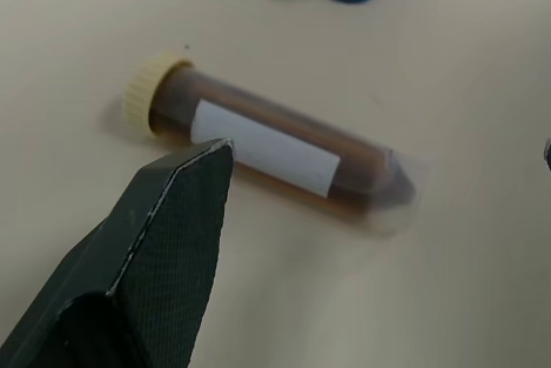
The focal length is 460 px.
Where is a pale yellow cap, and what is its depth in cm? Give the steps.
Location: (152, 72)
Endpoints: (131, 124), (173, 53)
Apparent size = sqrt((173 - 131)^2 + (124 - 53)^2) = 82 px
Actual size: about 3.4 cm
Depth = focal length * actual size / apparent size = 460 * 3.4 / 82 = 19.1 cm
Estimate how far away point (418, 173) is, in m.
0.19
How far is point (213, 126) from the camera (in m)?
0.18
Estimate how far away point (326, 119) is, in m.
0.21
